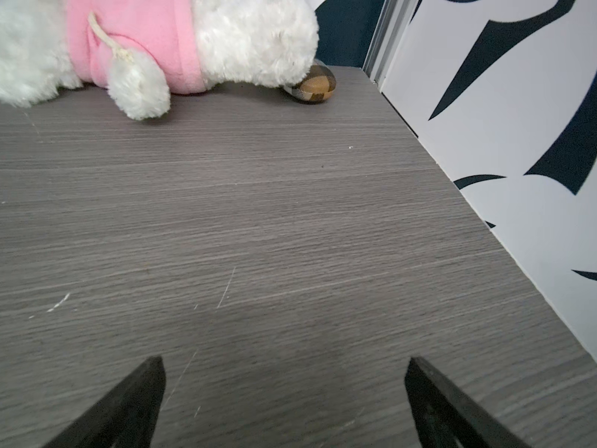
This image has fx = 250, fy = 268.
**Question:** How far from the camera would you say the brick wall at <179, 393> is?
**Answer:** Not visible.

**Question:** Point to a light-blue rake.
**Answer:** Not in the image.

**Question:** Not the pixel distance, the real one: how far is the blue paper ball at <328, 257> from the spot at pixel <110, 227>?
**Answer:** Blue paper ball not found.

